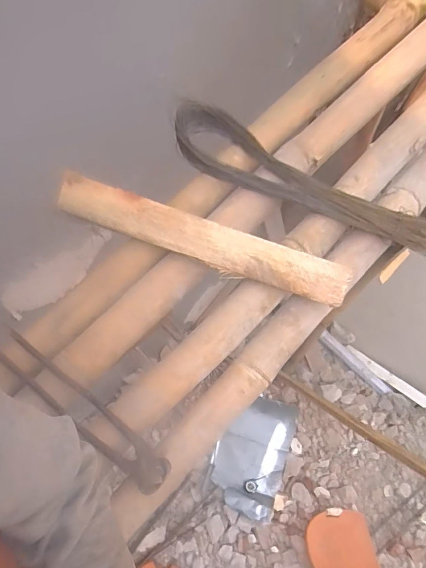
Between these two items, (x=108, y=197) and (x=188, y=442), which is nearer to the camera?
(x=188, y=442)

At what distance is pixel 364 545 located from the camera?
1868 mm

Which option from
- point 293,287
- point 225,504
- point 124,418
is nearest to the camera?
point 124,418

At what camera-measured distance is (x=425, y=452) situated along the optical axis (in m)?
2.127

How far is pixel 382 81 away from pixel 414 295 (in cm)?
149.0

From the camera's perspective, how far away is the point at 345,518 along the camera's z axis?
197.3 centimetres

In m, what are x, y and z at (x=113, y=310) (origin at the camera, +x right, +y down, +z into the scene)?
(-0.146, 0.045, 0.562)

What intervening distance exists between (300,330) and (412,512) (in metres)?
2.014

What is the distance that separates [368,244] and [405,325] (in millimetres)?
1714

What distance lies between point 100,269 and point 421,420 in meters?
2.238

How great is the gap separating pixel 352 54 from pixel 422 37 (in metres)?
0.112

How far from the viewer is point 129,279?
0.580 meters

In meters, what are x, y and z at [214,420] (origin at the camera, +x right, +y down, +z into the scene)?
(0.002, 0.192, 0.518)

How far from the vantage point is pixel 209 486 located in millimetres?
2050

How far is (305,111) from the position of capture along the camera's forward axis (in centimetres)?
68.1

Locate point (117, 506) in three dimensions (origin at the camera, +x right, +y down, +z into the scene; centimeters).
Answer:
(-12.0, 28.2, 44.0)

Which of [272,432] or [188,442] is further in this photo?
[272,432]

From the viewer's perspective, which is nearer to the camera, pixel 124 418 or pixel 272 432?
pixel 124 418

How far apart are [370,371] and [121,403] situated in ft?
7.176

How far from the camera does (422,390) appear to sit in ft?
7.272

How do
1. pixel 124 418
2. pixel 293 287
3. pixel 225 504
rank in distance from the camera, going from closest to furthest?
pixel 124 418 < pixel 293 287 < pixel 225 504

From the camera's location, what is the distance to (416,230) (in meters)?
0.579

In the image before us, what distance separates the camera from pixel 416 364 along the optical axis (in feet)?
7.158
